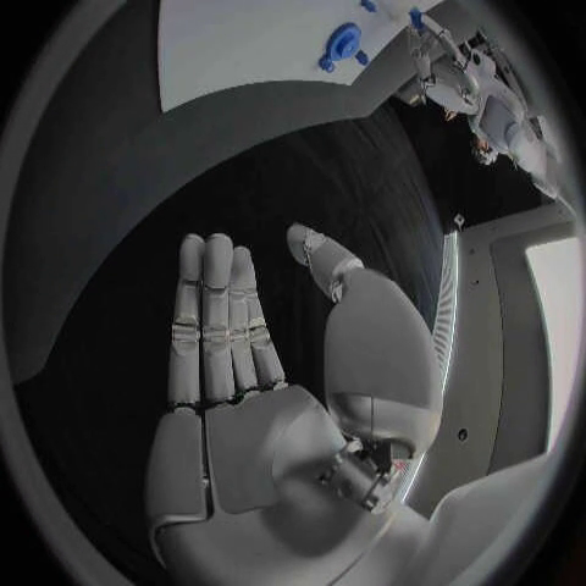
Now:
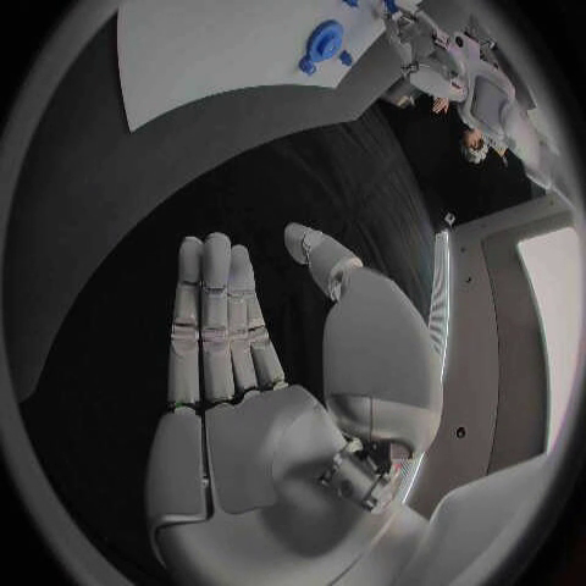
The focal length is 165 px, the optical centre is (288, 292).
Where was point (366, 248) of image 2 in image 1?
[375, 244]
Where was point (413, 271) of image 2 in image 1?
[421, 270]
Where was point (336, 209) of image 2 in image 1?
[347, 204]
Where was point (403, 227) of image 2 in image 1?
[412, 226]
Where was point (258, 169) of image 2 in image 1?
[272, 161]
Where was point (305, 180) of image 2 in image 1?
[318, 173]
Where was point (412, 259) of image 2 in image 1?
[420, 258]
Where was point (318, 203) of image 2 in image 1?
[329, 197]
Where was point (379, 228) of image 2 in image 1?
[388, 225]
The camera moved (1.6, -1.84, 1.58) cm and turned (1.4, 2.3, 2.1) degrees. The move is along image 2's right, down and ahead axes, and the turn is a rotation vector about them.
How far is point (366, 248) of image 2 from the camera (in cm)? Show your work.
Same point in image 1: (375, 244)
Lens distortion: too large to triangulate
Depth by eye ≈ 92.5 cm
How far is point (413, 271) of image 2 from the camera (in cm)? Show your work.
Same point in image 1: (421, 270)
Lens distortion: too large to triangulate
Depth by eye ≈ 128.8 cm
